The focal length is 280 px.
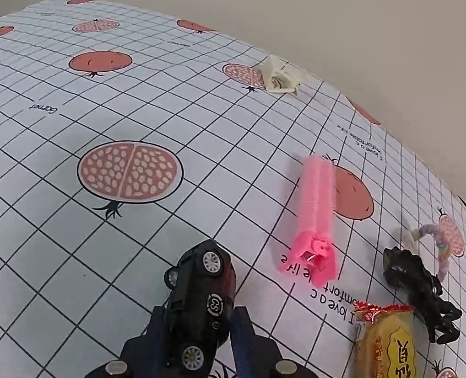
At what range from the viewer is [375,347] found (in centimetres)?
13.4

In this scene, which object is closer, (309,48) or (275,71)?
(275,71)

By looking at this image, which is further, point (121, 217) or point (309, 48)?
point (309, 48)

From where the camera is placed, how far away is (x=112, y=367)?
6.5 centimetres

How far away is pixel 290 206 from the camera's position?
0.682 feet

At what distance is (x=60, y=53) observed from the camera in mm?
275

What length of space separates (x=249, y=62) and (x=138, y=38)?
15.4cm

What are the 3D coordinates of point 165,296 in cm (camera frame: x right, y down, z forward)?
(-3.6, 5.6, 13.7)

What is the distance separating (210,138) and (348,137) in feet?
0.580

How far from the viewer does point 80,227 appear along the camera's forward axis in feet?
0.480

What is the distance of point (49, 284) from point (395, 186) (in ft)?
1.104

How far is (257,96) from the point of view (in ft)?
0.988

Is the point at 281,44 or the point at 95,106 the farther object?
the point at 281,44

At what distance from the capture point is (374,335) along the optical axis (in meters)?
0.140

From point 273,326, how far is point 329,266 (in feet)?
0.160

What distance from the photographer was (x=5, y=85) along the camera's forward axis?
0.703 ft

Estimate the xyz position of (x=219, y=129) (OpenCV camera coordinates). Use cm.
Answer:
(-1.1, -5.2, 24.1)
